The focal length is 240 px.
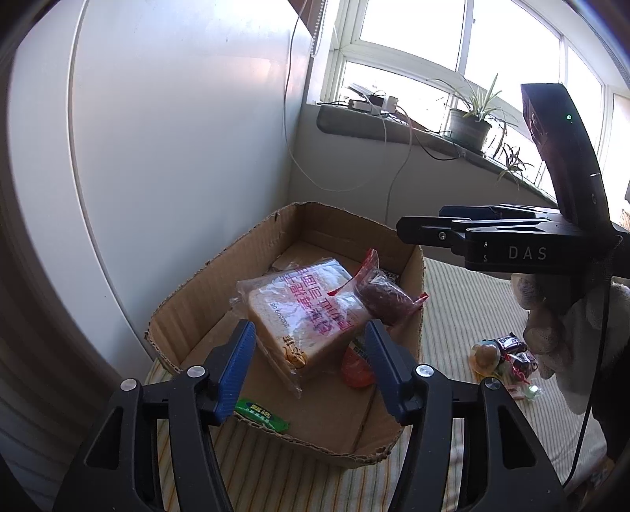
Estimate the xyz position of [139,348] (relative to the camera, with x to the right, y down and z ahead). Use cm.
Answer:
(-13.9, 7.1, 15.2)

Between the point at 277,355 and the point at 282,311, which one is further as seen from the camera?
the point at 282,311

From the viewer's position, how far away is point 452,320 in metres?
0.265

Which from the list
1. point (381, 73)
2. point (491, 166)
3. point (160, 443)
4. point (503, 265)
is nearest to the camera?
point (503, 265)

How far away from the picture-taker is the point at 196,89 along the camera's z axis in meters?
0.152

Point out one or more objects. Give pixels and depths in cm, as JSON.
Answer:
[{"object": "cardboard box", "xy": [189, 299], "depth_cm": 16.8}]

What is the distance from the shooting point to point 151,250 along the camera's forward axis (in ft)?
0.544

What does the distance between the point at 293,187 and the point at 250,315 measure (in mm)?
578

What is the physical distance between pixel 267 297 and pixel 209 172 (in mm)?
151

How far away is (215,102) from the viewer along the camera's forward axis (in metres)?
0.189

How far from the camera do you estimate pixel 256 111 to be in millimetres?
299

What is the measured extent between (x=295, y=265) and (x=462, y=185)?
596 millimetres

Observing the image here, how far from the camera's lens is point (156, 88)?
108mm

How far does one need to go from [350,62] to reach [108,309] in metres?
1.479

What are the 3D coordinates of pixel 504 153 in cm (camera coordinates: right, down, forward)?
(51.1, -28.5, 43.4)

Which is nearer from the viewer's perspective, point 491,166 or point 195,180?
point 195,180

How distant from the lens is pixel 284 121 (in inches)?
17.44

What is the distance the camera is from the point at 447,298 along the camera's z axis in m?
0.297
